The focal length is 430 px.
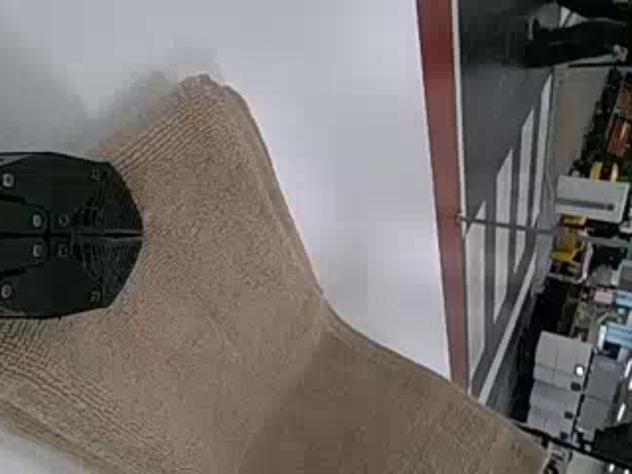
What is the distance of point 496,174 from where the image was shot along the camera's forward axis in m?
3.979

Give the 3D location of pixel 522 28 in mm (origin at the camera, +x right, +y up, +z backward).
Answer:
(1757, 1788, -3785)

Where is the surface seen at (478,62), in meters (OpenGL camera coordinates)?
(1.108, 1.200, -3.012)

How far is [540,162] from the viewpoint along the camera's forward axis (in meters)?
5.473

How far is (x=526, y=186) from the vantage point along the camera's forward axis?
513.7 cm

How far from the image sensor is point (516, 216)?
16.374 ft

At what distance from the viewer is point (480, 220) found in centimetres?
380.9

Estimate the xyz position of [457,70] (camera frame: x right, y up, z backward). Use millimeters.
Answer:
(861, 1028, -2696)

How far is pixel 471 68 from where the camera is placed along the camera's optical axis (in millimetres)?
2912

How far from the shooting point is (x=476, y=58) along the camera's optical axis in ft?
9.743

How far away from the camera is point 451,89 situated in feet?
8.776

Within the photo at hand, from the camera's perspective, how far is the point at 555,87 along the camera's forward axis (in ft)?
17.621
